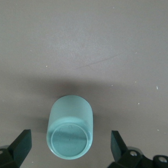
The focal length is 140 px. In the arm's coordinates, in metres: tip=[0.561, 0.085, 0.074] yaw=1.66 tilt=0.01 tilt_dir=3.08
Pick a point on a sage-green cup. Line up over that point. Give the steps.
Sage-green cup: pixel (69, 131)
Where the gripper would land: (72, 133)
Offset right in the picture ≈ -0.004 m
Offset up in the picture ≈ 0.004 m
Picture right, in the arm's axes = (cos(yaw), sin(yaw)) = (cos(1.66), sin(1.66)) = (-0.089, 0.996)
Picture up, in the arm's axes = (-sin(yaw), cos(yaw)) = (-0.996, -0.089)
Move = offset right * picture right + offset up * picture up = -0.004 * (-0.089, 0.996) + 0.004 * (-0.996, -0.089) = (-0.004, -0.004) m
New position = tip + move = (0.561, 0.085) + (-0.004, -0.004) = (0.557, 0.081) m
Distance to move = sqrt((-0.004)^2 + (-0.004)^2) = 0.006 m
Lined up to begin with (within 0.02 m)? 0.006 < 0.02, so yes
